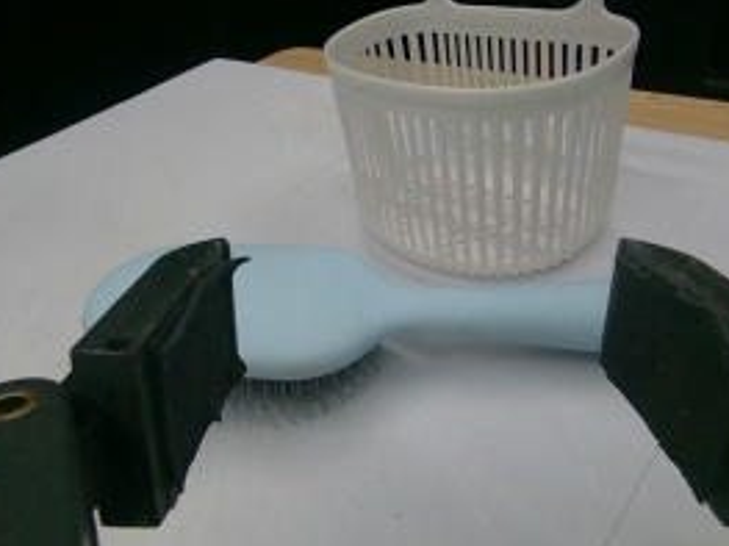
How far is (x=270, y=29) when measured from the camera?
35.58 inches

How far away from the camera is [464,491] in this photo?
0.193 meters

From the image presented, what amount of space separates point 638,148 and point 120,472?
34.4 cm

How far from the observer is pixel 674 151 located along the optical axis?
0.337 metres

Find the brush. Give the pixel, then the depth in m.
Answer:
[342,309], 0.221 m

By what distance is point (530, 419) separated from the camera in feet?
0.691

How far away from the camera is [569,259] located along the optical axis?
0.899 feet

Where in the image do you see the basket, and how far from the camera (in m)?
[489, 153], 0.227 m

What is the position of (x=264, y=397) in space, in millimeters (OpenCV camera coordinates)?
(-39, 49, 239)

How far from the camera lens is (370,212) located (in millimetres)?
294

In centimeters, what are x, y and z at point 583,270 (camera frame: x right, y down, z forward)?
(9.8, -0.1, 26.8)

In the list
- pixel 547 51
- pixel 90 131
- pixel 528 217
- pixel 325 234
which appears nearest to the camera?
pixel 528 217

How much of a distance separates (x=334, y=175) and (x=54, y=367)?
18.8 centimetres

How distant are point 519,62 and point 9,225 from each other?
0.326m

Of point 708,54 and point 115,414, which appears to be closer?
point 115,414

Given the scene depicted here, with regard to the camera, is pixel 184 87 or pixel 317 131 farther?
pixel 184 87

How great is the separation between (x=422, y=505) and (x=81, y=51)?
0.689m

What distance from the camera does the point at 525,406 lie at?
0.708 feet

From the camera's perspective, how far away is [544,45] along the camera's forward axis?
0.909 ft
